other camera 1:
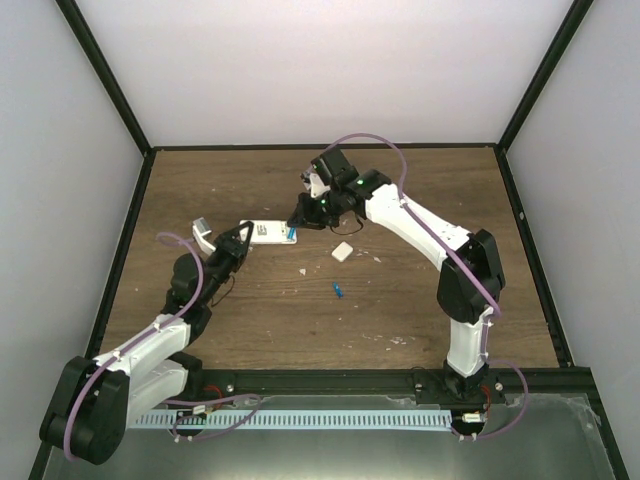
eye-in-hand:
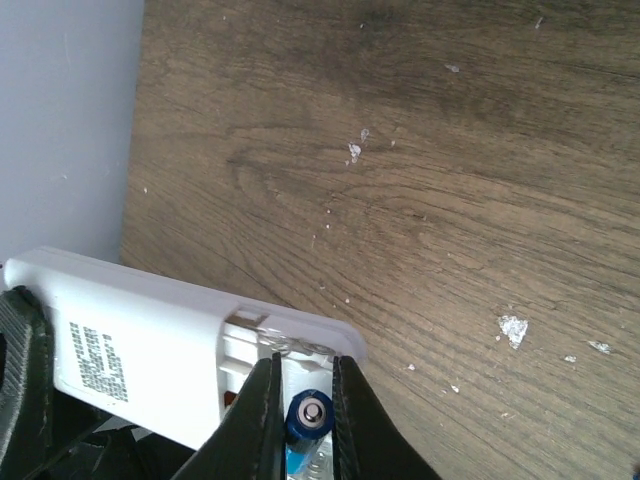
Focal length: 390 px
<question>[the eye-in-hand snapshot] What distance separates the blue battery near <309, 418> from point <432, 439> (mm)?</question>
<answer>approximately 231 mm</answer>
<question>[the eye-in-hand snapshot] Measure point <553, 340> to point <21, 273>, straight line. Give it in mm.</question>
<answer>approximately 255 mm</answer>
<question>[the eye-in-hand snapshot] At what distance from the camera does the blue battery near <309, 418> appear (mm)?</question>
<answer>approximately 85 mm</answer>
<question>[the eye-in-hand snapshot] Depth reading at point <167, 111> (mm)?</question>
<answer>approximately 448 mm</answer>
